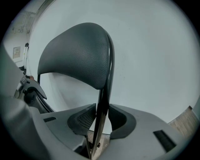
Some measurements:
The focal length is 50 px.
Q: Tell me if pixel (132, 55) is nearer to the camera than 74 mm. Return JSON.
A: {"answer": false}
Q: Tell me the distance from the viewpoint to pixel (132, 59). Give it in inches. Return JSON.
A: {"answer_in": 5.3}
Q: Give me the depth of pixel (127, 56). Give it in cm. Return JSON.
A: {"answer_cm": 13.4}
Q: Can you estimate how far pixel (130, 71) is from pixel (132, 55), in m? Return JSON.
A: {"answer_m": 0.054}
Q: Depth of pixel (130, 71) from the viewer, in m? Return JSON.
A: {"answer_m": 0.139}
